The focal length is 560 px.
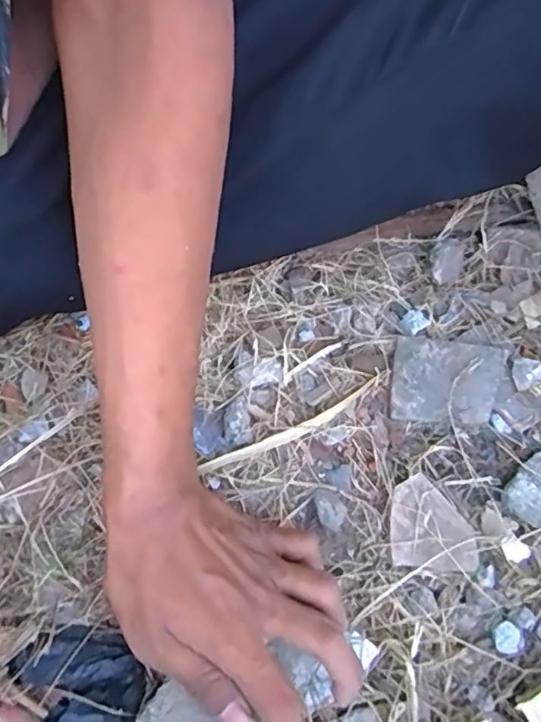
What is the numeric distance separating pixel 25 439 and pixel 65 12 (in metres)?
0.237

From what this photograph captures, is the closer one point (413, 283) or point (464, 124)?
point (464, 124)

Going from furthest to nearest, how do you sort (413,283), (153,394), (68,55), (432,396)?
(413,283)
(432,396)
(153,394)
(68,55)

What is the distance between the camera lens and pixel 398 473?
1.175 ft

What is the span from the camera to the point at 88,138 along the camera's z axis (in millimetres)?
230

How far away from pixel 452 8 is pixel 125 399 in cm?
22.7

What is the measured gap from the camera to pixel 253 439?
0.357 metres

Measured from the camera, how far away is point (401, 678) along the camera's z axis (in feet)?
0.991

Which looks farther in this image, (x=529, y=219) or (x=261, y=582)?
(x=529, y=219)

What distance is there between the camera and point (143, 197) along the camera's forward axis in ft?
0.745

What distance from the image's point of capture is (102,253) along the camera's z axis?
24.0cm

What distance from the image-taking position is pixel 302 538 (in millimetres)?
316

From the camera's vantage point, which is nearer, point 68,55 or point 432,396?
point 68,55

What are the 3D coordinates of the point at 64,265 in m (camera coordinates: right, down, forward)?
(-0.111, -0.051, 0.300)

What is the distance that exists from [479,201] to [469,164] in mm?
119

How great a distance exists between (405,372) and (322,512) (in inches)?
4.22

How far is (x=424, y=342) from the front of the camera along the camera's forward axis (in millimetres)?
378

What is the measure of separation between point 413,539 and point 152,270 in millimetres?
216

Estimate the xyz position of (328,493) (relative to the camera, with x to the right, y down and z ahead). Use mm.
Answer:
(35, 81, 341)

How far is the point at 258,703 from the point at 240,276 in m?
0.250

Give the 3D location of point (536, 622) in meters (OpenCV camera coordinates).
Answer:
(0.151, 0.149, 0.318)

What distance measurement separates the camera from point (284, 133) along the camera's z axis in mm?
277

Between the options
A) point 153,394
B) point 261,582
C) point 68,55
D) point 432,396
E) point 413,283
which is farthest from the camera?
point 413,283
